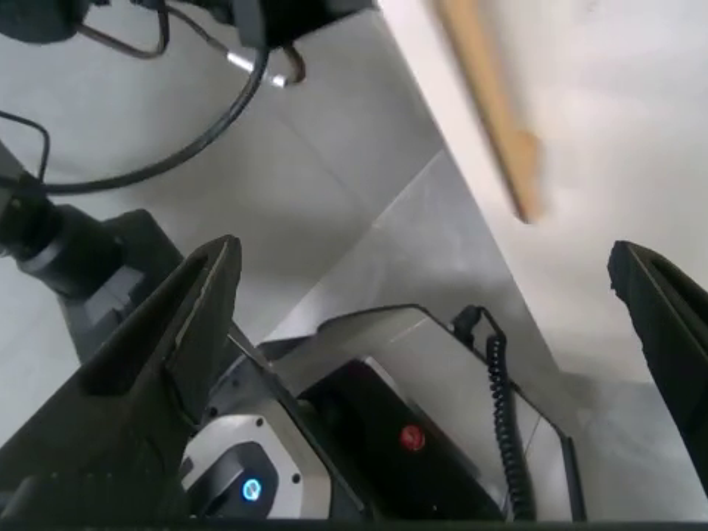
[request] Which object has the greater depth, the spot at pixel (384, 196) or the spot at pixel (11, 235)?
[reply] The spot at pixel (384, 196).
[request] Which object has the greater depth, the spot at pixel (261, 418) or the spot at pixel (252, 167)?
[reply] The spot at pixel (252, 167).
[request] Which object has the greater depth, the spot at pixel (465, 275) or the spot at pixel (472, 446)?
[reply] The spot at pixel (465, 275).
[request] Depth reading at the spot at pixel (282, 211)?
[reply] Roughly 942 millimetres.
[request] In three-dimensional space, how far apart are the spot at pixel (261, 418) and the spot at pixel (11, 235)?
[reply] Roughly 310 millimetres.
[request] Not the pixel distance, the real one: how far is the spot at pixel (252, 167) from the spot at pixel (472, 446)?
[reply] Roughly 578 millimetres.
